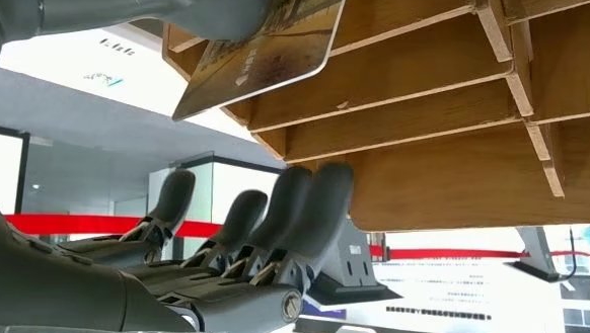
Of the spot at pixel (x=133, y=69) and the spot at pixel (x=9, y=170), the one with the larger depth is the spot at pixel (x=9, y=170).
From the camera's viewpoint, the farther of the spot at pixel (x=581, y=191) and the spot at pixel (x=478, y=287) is the spot at pixel (x=478, y=287).
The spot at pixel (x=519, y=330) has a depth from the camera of 5.4 m.
